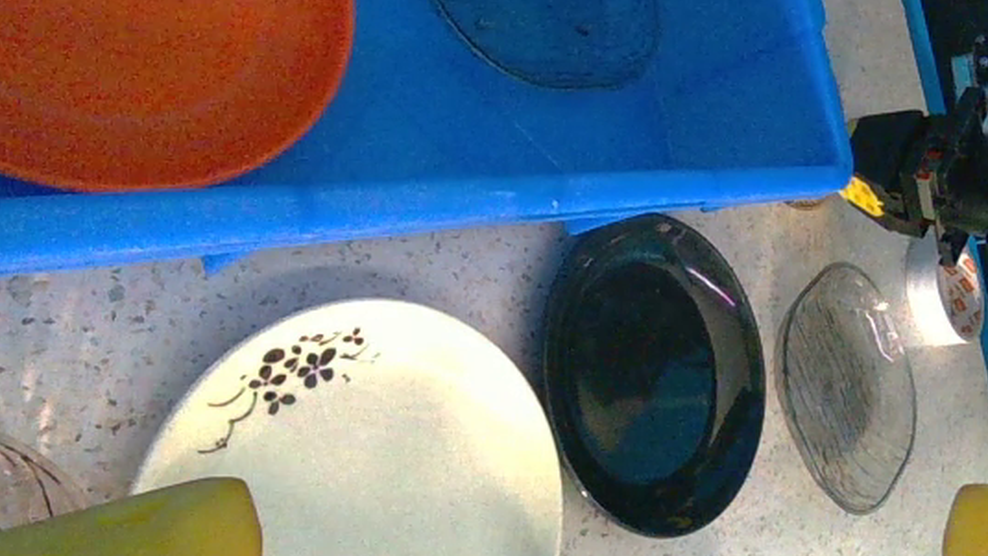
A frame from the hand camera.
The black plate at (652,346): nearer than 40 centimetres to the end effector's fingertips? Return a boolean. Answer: True
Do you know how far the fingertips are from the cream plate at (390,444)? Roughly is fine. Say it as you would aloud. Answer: Eighteen centimetres.
